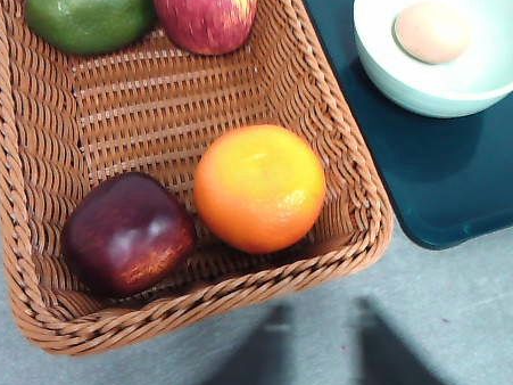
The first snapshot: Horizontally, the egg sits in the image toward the right.
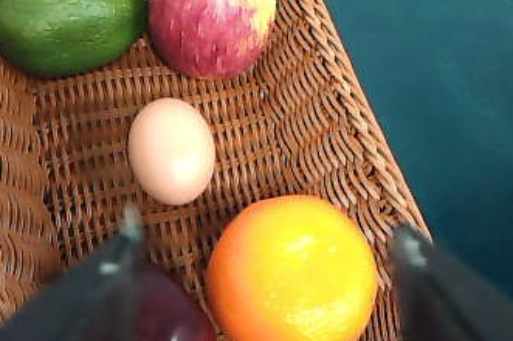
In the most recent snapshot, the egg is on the left.
